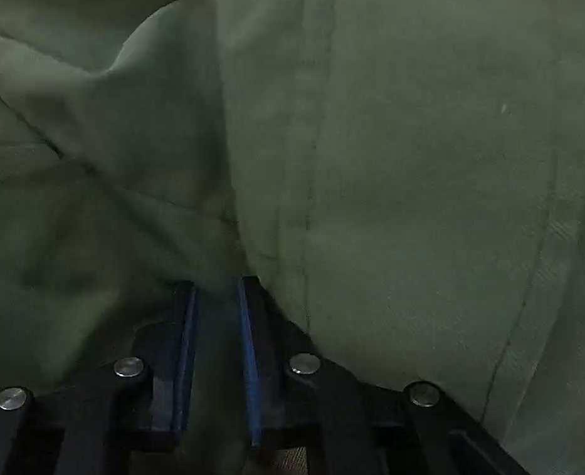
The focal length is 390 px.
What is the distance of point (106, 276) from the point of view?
0.105m

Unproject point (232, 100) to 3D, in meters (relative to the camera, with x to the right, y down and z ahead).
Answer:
(-0.017, -0.040, 0.107)

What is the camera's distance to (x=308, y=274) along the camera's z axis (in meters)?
0.102

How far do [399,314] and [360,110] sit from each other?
4.8 cm

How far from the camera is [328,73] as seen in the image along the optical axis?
93mm

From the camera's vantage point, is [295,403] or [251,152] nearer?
[295,403]

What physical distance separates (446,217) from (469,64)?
33 millimetres

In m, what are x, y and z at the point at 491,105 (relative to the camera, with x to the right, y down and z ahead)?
(0.042, -0.025, 0.069)

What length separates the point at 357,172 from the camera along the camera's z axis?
3.51 inches

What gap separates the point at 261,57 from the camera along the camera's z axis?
0.328ft

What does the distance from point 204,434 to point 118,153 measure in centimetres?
9.0

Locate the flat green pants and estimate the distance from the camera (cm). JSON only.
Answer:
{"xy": [362, 61], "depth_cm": 8.6}

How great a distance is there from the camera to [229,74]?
10.6 cm

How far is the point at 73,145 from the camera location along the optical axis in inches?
4.08

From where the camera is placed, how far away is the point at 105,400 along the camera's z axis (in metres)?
0.064

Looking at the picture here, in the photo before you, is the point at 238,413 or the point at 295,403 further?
the point at 238,413

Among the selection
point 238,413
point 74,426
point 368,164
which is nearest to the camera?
point 74,426

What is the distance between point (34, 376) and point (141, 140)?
0.265ft
